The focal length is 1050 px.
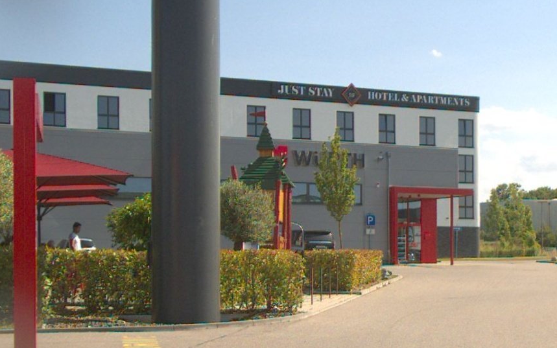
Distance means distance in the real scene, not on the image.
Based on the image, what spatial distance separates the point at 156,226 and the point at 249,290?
259 centimetres

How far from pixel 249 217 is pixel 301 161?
32.2 m

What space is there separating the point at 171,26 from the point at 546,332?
8266 mm

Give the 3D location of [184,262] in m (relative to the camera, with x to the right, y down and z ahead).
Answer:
(-1.64, 1.49, 18.59)

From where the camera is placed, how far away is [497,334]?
16746 mm

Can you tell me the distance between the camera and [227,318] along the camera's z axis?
20.2 m

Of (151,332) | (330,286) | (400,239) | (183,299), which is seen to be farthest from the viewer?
(400,239)

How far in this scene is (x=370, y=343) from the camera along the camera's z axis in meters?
15.5

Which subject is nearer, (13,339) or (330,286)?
(13,339)

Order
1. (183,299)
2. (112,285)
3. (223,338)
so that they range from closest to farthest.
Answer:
(223,338) → (183,299) → (112,285)

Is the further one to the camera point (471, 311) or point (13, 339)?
point (471, 311)

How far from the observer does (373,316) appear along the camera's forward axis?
20329 millimetres

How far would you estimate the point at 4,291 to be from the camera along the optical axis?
60.1 feet

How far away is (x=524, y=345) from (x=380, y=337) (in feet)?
7.56

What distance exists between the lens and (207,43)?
1907 centimetres

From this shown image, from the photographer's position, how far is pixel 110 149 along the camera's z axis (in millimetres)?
55926

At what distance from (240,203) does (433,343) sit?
41.4 ft

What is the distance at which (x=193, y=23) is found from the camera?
1894cm

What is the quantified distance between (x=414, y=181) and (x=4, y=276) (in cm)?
4547

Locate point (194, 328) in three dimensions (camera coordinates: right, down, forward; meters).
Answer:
(-1.38, 2.43, 17.37)

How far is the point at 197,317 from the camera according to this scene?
61.3ft

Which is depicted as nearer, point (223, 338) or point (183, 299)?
point (223, 338)

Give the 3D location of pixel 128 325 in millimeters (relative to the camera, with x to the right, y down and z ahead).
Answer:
(-2403, 2327, 17075)
